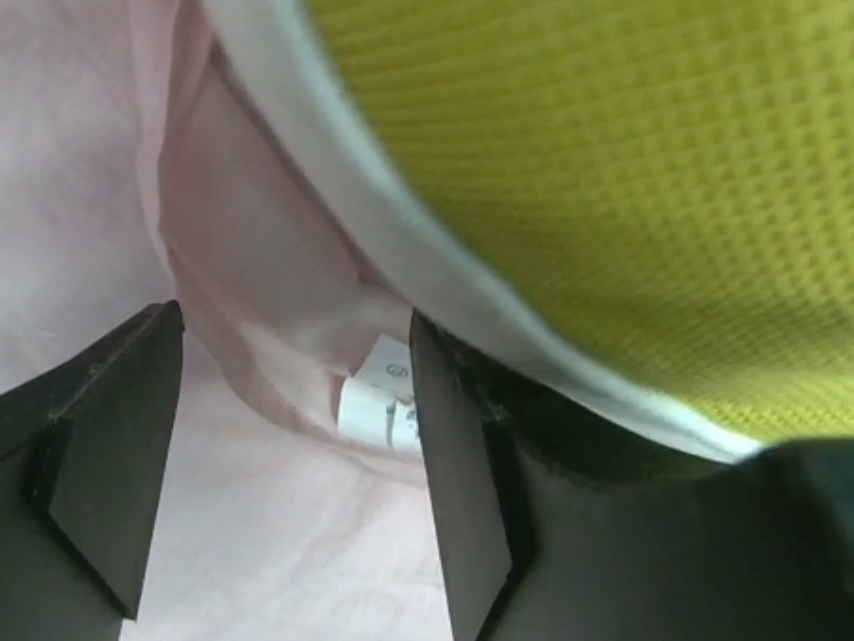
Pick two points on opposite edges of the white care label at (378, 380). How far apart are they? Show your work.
True span ≈ 2.9 cm
Edge pixels: (378, 338), (378, 445)
Span in the image = 445 − 338 = 107 px
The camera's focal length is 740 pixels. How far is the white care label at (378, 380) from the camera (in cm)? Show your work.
Distance = focal length × true span ÷ span in the image = 740 × 2.9 ÷ 107 = 20.1 cm
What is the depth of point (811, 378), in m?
0.099
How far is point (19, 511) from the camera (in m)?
0.075
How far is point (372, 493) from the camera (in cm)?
20.2
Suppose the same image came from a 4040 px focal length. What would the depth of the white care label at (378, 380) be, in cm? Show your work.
Distance = focal length × true span ÷ span in the image = 4040 × 2.9 ÷ 107 = 109.5 cm
